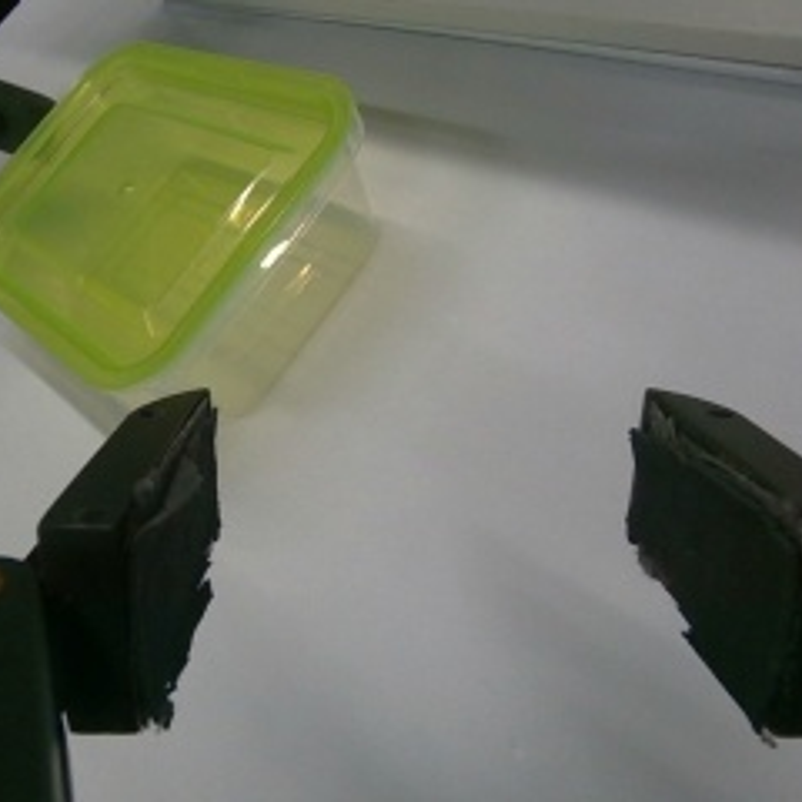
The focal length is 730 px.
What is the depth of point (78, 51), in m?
0.41
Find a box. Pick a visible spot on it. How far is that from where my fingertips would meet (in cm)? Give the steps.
Where the fingertips would meet: pixel (420, 442), depth: about 11.2 cm
Box: pixel (165, 238), depth: about 21.2 cm
Forward = object depth - fingertip depth = 21.2 - 11.2 = 10.0 cm
Right of the fingertips: about -6.7 cm
Down from the fingertips: about -5.4 cm
Straight-line distance = sqrt(forward^2 + right^2 + down^2) = sqrt(10.0^2 + (-6.7)^2 + (-5.4)^2) = 13.2 cm
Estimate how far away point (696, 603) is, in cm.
8.6
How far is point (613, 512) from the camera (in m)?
0.17
